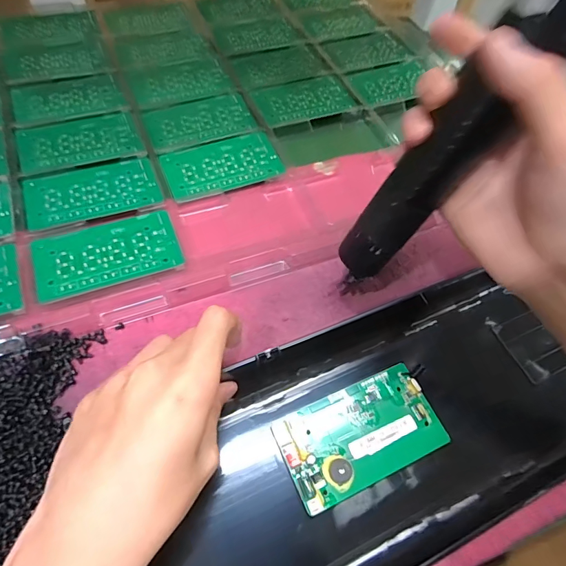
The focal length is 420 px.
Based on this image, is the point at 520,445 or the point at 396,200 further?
the point at 520,445

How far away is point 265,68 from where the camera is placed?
1.595 ft

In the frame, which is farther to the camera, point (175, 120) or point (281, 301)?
point (175, 120)

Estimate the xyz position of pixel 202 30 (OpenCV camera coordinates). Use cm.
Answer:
(-9.8, -31.0, 51.2)

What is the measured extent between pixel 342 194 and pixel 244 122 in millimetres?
134

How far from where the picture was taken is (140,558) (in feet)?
0.591

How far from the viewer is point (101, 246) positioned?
32.7 cm

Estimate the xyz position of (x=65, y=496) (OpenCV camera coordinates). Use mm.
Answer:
(-96, 94, 185)

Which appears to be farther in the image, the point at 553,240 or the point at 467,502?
the point at 467,502

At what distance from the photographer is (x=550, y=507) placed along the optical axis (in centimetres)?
26.9

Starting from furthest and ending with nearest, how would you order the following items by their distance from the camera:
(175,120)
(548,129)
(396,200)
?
(175,120) → (396,200) → (548,129)

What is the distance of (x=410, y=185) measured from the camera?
238mm

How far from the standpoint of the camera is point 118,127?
0.406 metres

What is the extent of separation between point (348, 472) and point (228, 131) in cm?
33.0

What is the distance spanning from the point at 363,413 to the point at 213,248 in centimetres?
17.3

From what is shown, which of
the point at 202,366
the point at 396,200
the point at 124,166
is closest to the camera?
the point at 202,366

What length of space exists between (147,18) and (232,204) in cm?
31.5

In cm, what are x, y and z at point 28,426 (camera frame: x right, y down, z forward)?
(-16.0, 9.0, 26.2)

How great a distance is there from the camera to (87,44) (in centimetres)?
47.3

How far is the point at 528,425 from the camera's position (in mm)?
330

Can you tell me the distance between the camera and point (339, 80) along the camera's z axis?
47.6 cm

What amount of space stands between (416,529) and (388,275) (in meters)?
0.187

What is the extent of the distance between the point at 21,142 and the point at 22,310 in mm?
178
